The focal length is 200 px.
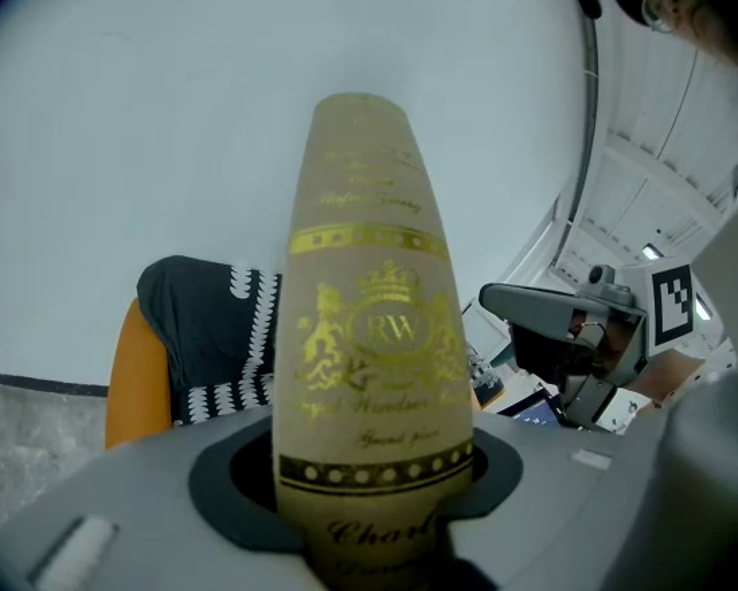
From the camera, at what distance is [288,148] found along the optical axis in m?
0.331

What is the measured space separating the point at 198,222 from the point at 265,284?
0.199 metres

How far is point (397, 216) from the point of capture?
0.064 meters

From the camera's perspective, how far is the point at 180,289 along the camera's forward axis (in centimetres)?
30.8

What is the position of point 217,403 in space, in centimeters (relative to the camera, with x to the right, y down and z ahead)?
(-37.4, 26.8, 38.8)

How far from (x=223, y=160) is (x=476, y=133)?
75.3 centimetres

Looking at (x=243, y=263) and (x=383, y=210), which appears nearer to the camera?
(x=383, y=210)

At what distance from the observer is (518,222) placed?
4.035ft

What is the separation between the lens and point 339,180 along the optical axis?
67 millimetres

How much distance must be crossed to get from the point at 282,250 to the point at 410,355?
1.607ft

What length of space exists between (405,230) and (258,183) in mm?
416

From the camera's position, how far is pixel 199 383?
390 millimetres

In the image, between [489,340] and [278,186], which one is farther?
[489,340]

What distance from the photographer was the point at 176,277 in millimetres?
303

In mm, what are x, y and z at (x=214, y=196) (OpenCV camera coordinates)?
(-292, -192, 305)

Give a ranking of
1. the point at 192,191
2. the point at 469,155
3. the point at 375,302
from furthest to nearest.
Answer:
the point at 469,155 > the point at 192,191 > the point at 375,302

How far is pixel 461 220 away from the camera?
2.716 feet

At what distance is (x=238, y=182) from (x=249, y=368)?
0.480m

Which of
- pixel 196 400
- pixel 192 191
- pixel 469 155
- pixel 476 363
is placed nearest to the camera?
pixel 192 191

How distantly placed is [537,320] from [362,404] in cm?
15.9

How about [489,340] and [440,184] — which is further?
[489,340]

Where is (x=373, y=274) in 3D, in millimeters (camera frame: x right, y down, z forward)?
(1, -6, 54)

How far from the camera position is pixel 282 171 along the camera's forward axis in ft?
1.166
